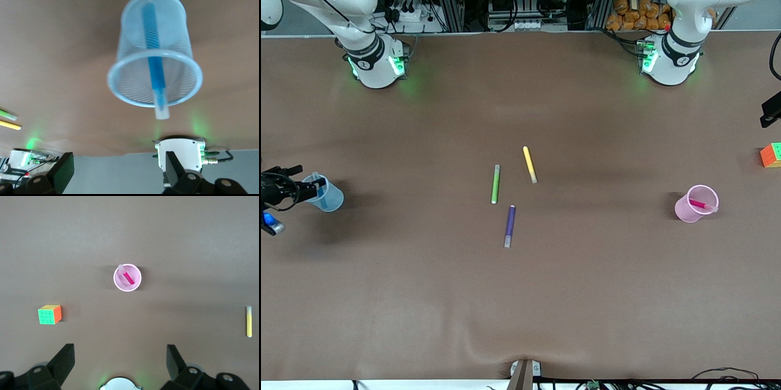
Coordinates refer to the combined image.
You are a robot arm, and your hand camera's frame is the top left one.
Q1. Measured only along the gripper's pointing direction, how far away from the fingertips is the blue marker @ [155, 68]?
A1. 22 mm.

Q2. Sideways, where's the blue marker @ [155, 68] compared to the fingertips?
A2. 40 mm right.

